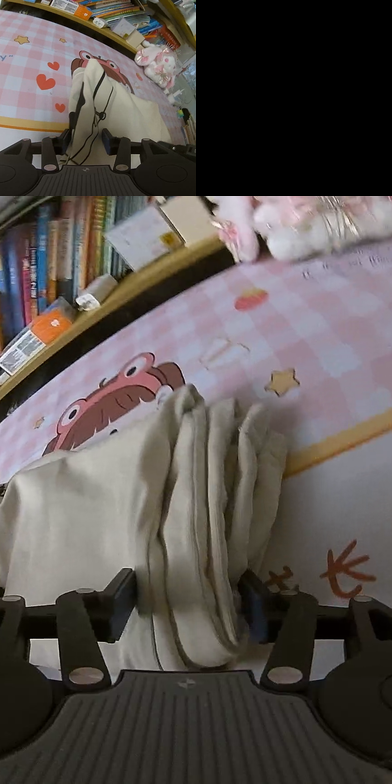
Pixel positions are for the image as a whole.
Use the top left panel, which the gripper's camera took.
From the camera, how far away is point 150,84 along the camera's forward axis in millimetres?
484

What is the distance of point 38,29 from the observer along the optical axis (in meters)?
0.25

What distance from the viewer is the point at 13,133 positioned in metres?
0.12

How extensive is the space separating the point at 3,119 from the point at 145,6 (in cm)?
63.0

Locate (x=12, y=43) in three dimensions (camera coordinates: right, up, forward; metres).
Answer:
(-0.167, 0.112, 0.183)

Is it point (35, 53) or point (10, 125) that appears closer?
point (10, 125)

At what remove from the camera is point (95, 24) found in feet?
1.30

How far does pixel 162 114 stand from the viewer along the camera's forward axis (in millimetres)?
401

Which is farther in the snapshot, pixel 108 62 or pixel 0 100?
pixel 108 62

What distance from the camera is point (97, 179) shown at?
0.168 feet

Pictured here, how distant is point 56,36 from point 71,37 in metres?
0.05

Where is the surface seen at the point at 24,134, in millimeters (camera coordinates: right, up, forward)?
(-88, -44, 124)

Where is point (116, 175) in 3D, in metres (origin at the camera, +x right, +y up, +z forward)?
(0.010, -0.040, 0.054)

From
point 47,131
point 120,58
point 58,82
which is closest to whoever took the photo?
point 47,131

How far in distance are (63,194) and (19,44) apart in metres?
0.26

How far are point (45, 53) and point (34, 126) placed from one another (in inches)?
6.14

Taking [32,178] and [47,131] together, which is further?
[47,131]

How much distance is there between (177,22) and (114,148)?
0.68m

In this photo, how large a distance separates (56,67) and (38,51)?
55mm

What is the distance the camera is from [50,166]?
0.189ft

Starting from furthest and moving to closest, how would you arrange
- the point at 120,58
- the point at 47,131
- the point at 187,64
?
1. the point at 187,64
2. the point at 120,58
3. the point at 47,131

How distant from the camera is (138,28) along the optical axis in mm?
471

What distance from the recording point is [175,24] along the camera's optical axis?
1.537 feet
